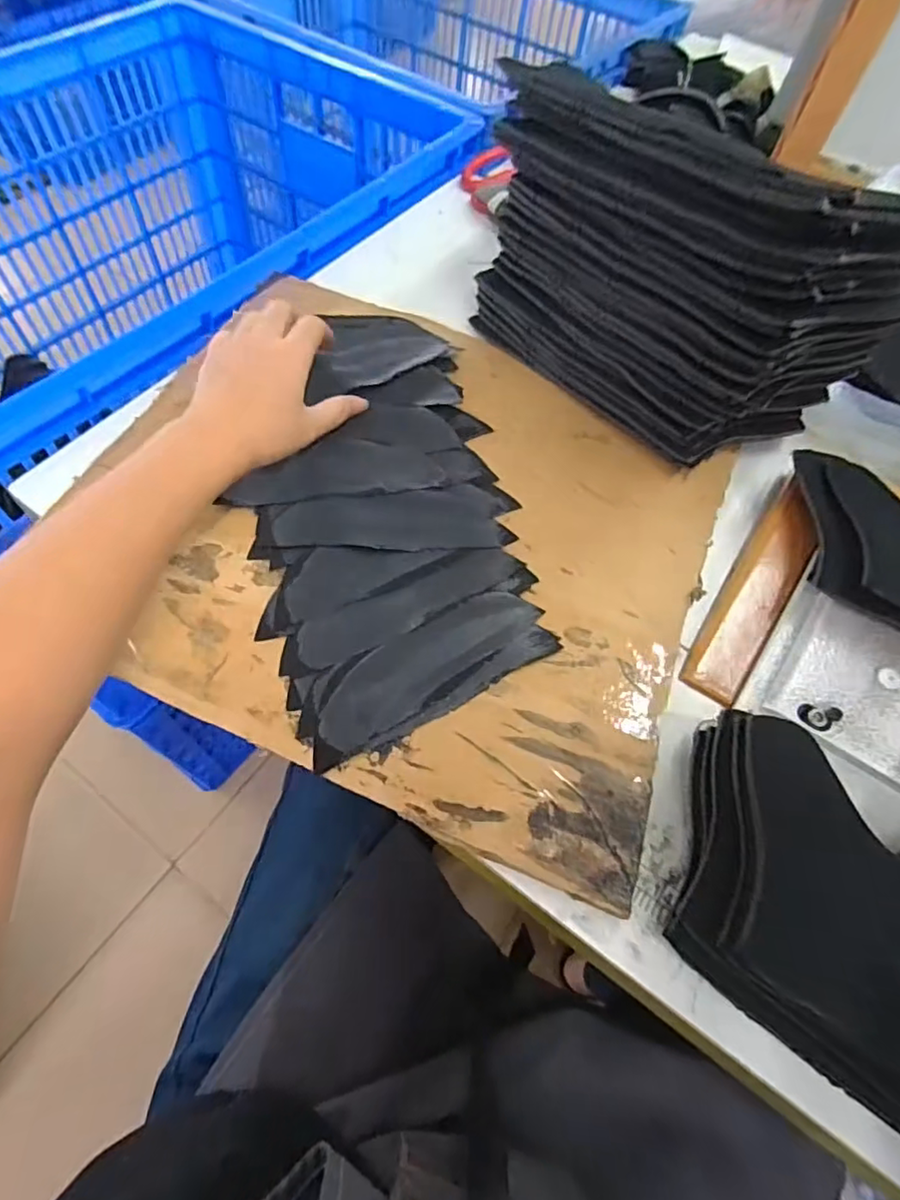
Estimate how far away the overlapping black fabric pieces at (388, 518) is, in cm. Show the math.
Opposite edges: (326, 317), (474, 699)
True size ~ 26.7 cm
Size in the image = sqrt((474 - 326)**2 + (699 - 317)**2) = 410 px
Focal length ~ 580 px
Distance from the camera = focal length * true size / size in the image = 580 * 26.7 / 410 = 37.8 cm
